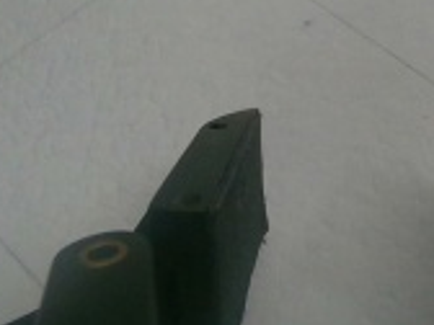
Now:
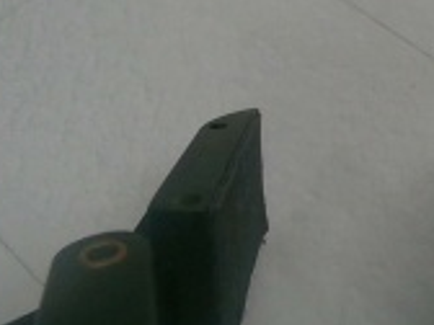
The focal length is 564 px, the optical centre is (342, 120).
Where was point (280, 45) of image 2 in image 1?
[295, 75]
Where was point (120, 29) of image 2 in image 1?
[140, 58]
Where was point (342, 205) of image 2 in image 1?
[354, 235]
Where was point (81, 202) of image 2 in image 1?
[101, 229]
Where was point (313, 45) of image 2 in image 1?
[328, 76]
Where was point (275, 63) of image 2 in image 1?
[290, 93]
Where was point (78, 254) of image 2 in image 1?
on the gripper
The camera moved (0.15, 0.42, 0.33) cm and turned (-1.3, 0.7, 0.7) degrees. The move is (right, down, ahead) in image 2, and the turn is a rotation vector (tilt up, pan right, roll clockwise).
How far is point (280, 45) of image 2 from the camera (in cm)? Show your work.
In image 1: (295, 75)
Lens distortion: small
Without the rotation = (295, 75) rotated by (1.3, -0.7, -0.7) degrees = (287, 63)
Disparity in y = 63 − 45 = 18 px
Pixels from centre = 63 − 120 = -57 px
Depth = (focal length × move down − pixels from centre × move ahead) / disparity = (564 × 0.42 − (-57) × 0.33) / 18 = (236.88 − (-18.81)) / 18 = 255.69 / 18 = 14.2 cm
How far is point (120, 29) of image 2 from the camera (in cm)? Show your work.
In image 1: (140, 58)
Lens distortion: small
Without the rotation = (140, 58) rotated by (1.3, -0.7, -0.7) degrees = (131, 47)
Disparity in y = 47 − 29 = 18 px
Pixels from centre = 47 − 120 = -73 px
Depth = (focal length × move down − pixels from centre × move ahead) / disparity = (564 × 0.42 − (-73) × 0.33) / 18 = (236.88 − (-24.09)) / 18 = 260.97 / 18 = 14.5 cm
